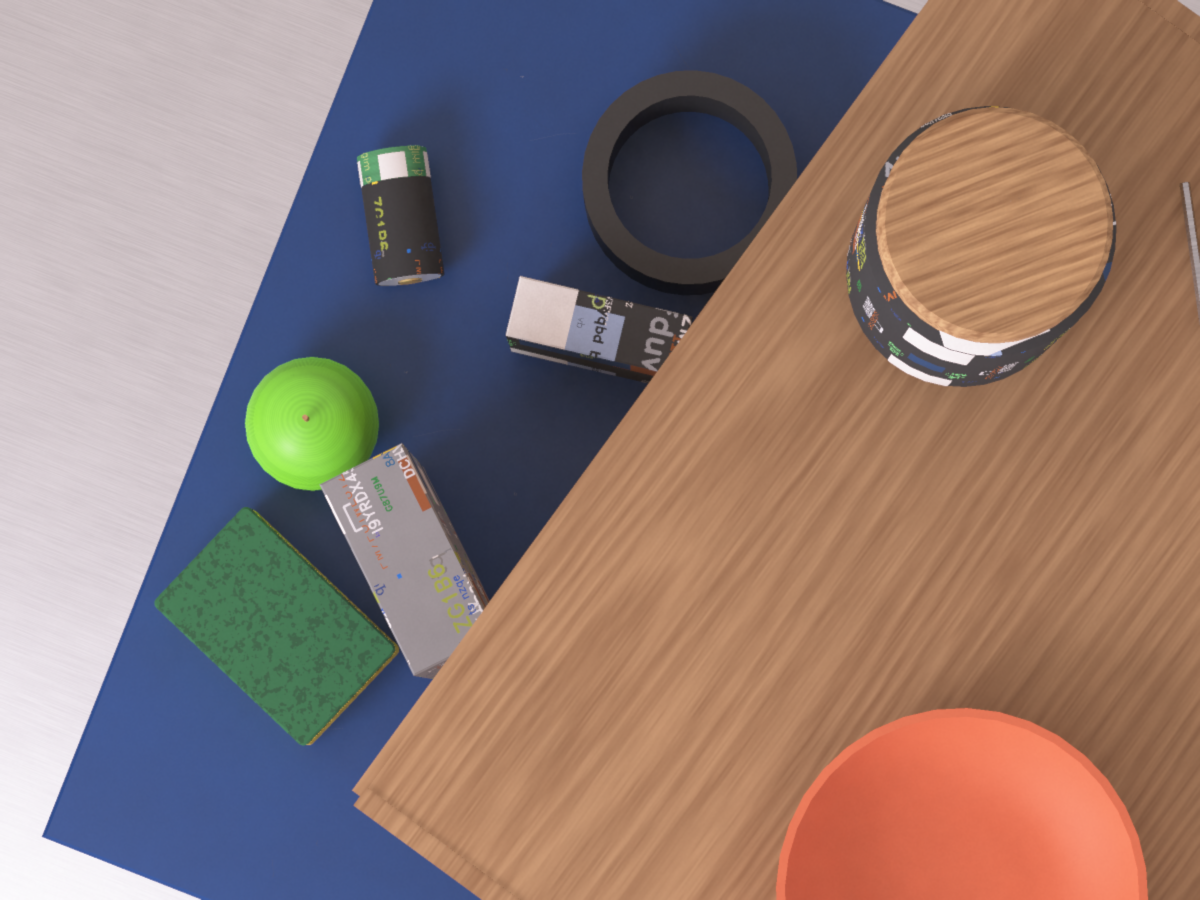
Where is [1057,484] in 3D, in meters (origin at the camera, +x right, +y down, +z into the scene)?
(0.161, 0.012, 1.354)

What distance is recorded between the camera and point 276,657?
177.8cm

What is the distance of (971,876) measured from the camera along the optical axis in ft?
4.40

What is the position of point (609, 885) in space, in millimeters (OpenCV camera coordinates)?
(3, 152, 1346)

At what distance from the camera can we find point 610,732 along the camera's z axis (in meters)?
1.35

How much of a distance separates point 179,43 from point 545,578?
1245 millimetres

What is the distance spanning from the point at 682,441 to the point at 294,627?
46.4 cm

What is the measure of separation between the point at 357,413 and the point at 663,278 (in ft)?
0.51

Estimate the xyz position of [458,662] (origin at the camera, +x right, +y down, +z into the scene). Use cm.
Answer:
(-5.0, 7.5, 135.2)

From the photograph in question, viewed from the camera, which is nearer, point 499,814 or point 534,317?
point 499,814

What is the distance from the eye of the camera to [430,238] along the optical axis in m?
1.80

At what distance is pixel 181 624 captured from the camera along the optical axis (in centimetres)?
178.0

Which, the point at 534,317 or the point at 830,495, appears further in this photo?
the point at 534,317

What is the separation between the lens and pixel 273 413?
69.46 inches

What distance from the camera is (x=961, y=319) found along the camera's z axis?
1215 mm

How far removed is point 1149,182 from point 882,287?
16.8cm

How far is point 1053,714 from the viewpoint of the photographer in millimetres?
1348

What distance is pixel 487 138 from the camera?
1826 mm

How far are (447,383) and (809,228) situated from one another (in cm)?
48.2
